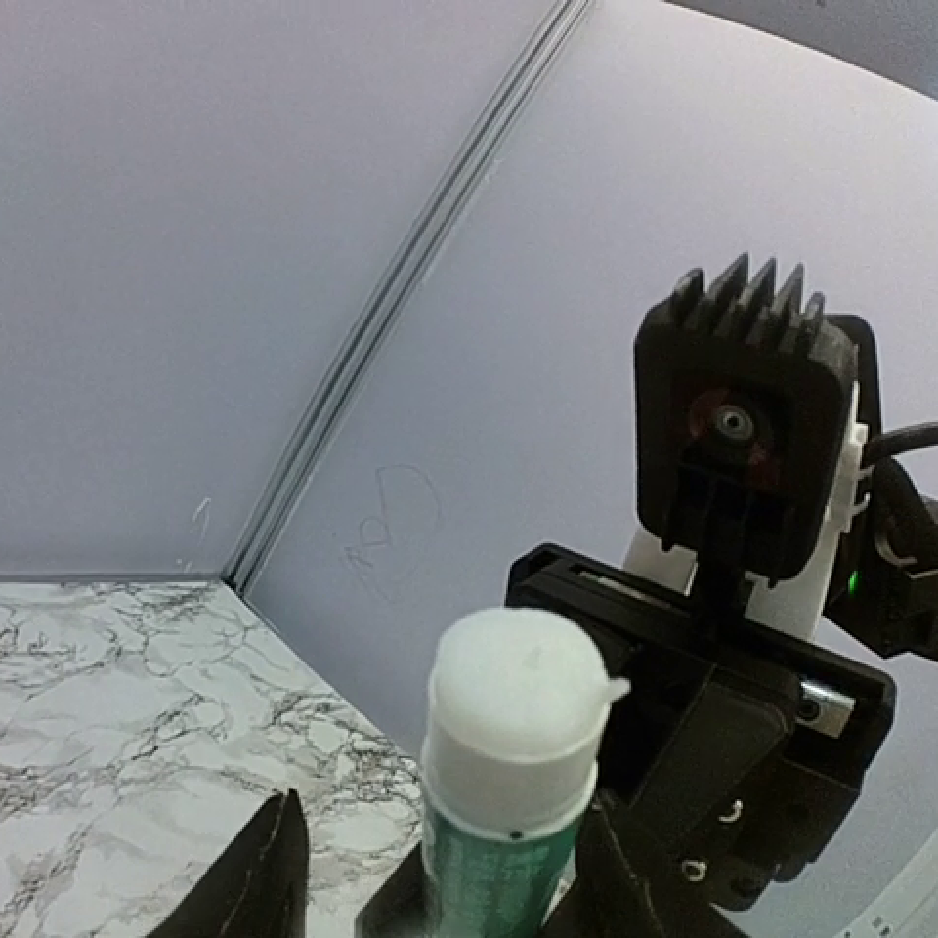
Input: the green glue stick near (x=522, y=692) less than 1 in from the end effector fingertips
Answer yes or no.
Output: No
